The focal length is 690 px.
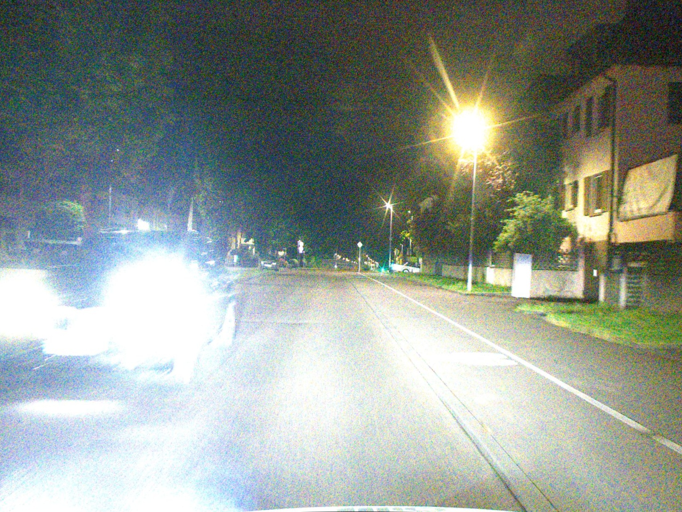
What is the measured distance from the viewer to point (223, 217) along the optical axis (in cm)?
3320

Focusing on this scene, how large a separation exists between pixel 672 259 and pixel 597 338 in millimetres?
4661

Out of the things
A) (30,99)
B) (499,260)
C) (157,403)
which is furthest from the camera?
(499,260)

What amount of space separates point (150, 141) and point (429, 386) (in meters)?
10.5

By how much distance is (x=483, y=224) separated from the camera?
108 feet

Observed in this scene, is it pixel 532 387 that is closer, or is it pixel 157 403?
pixel 157 403

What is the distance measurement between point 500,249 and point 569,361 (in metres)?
18.6

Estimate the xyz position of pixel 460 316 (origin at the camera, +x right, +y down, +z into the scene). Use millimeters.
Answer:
(2930, 1418, 16865)

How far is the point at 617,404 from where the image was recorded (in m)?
7.01

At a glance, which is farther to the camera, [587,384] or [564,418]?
[587,384]

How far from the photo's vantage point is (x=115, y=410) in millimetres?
6807

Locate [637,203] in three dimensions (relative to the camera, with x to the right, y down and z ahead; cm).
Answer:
(955, -161, 2196)

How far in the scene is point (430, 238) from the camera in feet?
168

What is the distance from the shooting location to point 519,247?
27630mm

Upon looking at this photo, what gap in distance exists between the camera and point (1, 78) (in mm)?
13240

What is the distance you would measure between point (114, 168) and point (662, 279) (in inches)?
492

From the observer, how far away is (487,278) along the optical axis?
110ft

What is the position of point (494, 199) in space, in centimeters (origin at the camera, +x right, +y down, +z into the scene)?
(772, -271, 3448)

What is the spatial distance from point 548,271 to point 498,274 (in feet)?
16.0

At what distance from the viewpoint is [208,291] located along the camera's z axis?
350 inches

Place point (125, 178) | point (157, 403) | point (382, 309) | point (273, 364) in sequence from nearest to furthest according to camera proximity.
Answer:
point (157, 403)
point (273, 364)
point (125, 178)
point (382, 309)

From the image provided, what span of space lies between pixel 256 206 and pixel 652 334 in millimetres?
43790

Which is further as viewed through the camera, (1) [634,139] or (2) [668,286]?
(1) [634,139]
